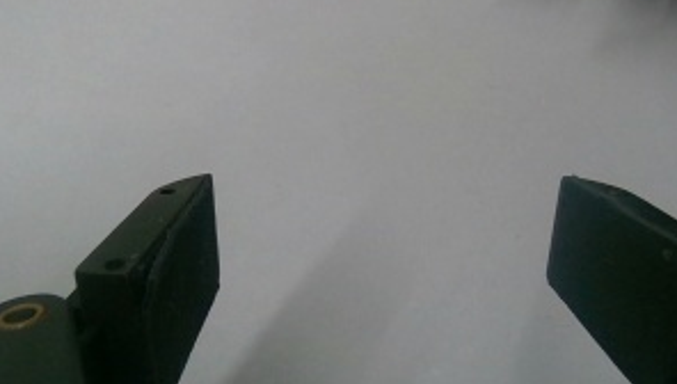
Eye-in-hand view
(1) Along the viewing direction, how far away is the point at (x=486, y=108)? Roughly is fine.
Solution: 8 inches
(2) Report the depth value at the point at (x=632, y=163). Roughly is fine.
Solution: 8 inches
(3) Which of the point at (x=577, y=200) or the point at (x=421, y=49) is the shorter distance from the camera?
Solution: The point at (x=577, y=200)
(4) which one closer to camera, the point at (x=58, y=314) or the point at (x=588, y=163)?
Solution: The point at (x=58, y=314)
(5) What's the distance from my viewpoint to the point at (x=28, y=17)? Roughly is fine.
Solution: 8 inches
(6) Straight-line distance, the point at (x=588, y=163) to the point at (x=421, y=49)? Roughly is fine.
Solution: 4 inches
